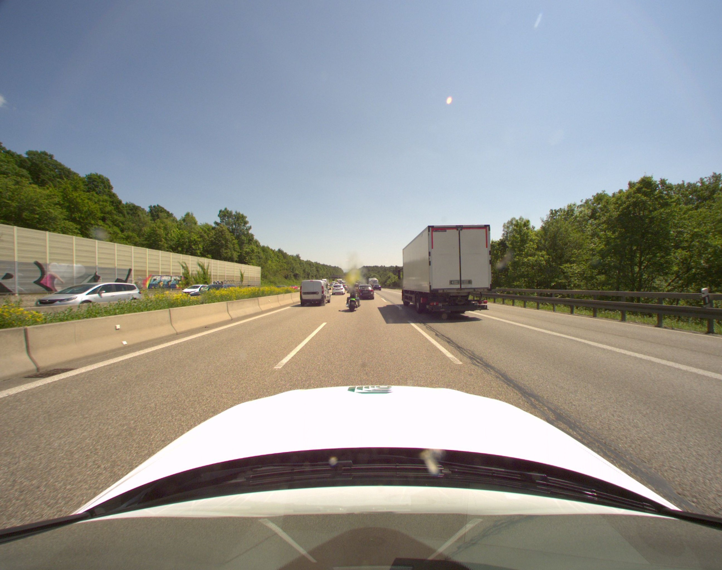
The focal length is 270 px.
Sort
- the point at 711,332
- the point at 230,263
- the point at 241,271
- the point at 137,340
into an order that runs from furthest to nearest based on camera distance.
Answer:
the point at 241,271, the point at 230,263, the point at 711,332, the point at 137,340

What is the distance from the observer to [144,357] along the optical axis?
19.4 ft

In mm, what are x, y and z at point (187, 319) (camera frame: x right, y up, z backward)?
(-6142, -1208, -9271)

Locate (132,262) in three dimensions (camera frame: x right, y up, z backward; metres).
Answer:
(-26.15, 2.27, -30.18)

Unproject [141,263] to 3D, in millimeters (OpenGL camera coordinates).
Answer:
(-26203, 2323, -31480)

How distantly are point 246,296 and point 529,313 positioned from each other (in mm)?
14563

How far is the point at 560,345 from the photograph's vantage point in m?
6.44

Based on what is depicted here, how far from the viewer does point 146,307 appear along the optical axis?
28.0 feet

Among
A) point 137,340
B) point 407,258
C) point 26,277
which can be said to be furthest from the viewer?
point 26,277

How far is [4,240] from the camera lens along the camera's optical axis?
19361 millimetres

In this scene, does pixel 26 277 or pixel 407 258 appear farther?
pixel 26 277

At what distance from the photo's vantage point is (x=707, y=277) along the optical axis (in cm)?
1622

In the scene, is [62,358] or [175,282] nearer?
[62,358]

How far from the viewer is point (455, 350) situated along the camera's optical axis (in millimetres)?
6190

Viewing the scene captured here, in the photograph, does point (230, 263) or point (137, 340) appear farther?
point (230, 263)

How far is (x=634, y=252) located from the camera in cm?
1835

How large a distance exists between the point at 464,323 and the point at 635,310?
6.23 m

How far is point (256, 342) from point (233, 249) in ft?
199

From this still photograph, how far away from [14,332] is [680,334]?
606 inches

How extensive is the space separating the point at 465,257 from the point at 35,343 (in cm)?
1191

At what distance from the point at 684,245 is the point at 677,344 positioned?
1761cm

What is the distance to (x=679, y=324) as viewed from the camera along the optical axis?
951 cm

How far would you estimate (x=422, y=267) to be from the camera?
12.4 meters
